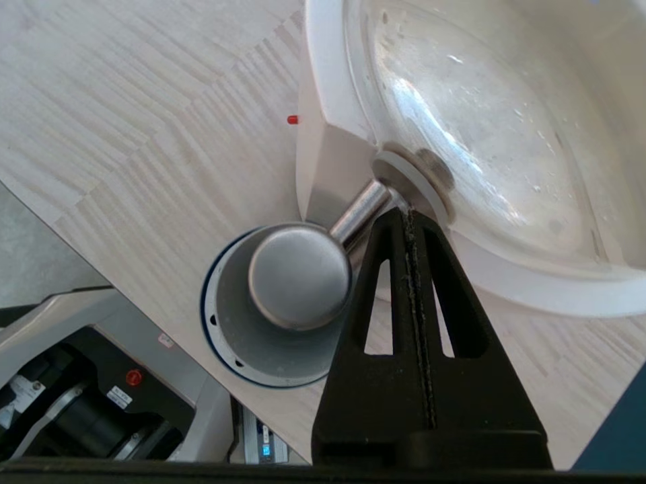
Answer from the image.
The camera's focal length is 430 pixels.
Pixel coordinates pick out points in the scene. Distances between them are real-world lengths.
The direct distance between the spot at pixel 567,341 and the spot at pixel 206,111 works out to 38 cm.
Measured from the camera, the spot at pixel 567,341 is 37 cm away.
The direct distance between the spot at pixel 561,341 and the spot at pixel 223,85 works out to 38 cm.
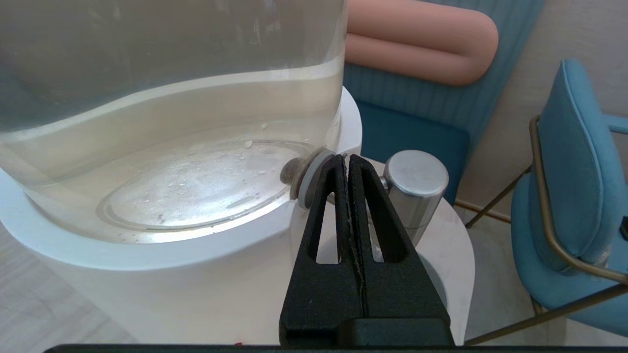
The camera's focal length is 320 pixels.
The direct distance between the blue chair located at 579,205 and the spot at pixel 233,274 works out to 67 cm.
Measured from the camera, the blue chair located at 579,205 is 58 cm away.
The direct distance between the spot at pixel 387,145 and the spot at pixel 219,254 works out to 99 cm.
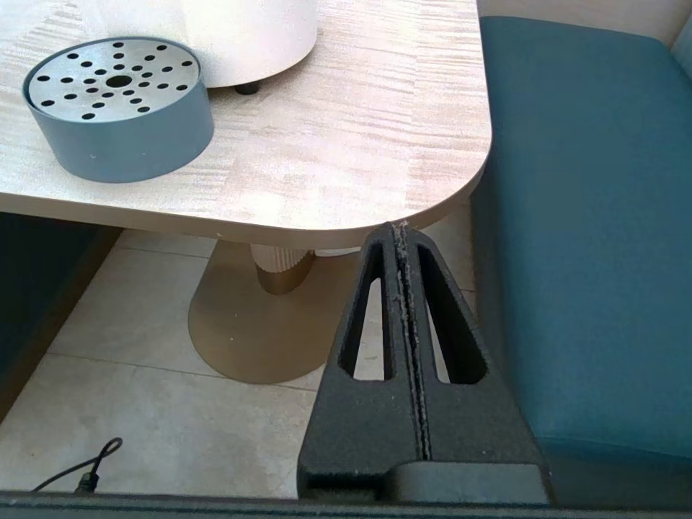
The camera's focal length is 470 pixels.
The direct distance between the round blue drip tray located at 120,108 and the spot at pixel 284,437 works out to 77 cm.
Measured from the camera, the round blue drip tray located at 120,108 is 30 cm away.
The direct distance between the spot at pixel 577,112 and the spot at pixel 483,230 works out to 33 cm.
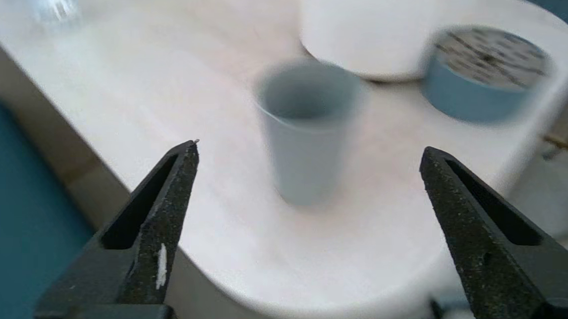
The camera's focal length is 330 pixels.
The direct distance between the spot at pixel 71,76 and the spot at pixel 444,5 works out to 51 cm.
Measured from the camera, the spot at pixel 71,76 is 48 cm away.
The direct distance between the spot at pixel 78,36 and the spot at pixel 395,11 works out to 53 cm.
